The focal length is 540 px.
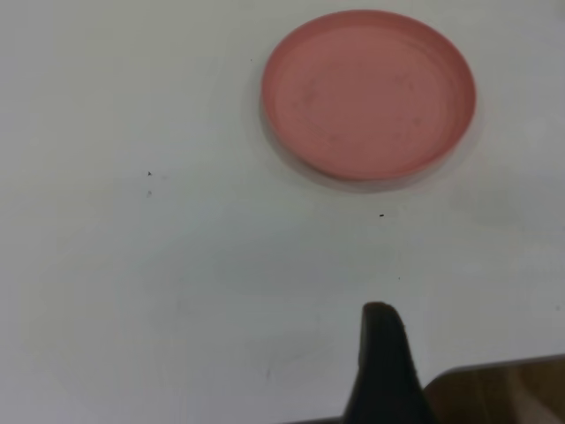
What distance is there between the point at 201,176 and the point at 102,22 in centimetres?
22.0

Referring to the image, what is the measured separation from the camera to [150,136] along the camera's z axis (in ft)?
1.683

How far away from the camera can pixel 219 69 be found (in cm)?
54.7

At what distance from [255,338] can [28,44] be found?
39.0 centimetres

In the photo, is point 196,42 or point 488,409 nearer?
point 488,409

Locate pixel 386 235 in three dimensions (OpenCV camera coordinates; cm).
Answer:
(8.4, 1.5, 46.6)

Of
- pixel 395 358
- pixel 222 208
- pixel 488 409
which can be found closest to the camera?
pixel 395 358

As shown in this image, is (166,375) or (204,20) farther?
(204,20)

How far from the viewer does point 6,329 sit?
43.6cm

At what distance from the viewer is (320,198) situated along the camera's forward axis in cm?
48.2

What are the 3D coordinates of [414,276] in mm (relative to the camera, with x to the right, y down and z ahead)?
(104, 49, 449)

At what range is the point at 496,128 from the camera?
511mm

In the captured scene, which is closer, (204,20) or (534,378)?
(534,378)

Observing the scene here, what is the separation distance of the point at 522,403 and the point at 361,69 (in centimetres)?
33.2

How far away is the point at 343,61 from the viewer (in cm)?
54.4

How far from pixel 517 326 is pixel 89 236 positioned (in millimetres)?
361

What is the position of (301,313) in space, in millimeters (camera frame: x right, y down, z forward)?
(10, 77, 437)

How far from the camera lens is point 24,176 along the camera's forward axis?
1.628 ft

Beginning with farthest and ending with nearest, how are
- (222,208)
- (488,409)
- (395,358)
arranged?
(222,208) > (488,409) > (395,358)

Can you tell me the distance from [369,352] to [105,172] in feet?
1.443

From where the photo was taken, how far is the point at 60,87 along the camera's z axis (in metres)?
0.539

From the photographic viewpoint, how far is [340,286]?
44.6cm

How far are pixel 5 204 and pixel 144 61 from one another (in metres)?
0.193
